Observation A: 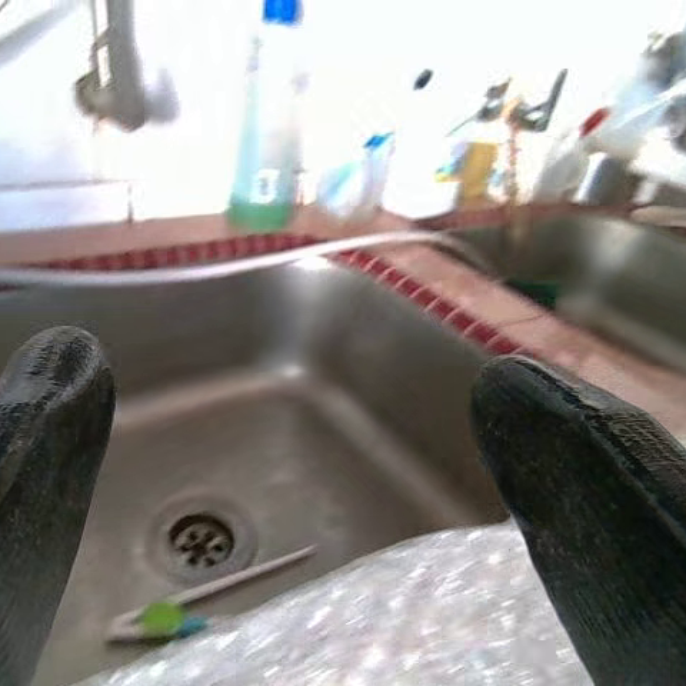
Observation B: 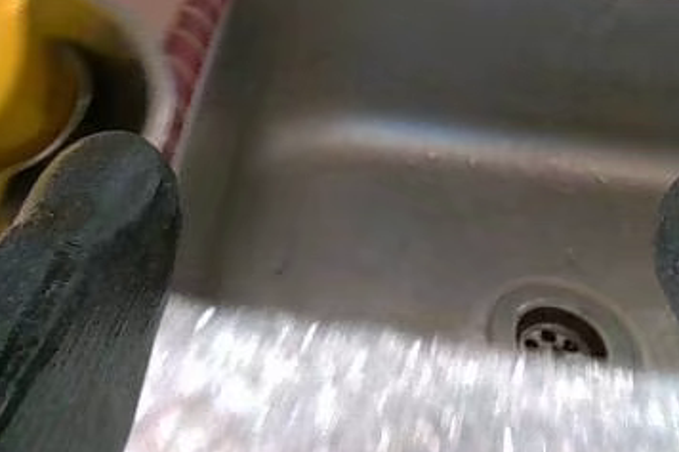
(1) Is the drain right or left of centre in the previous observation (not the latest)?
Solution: left
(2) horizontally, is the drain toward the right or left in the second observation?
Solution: right
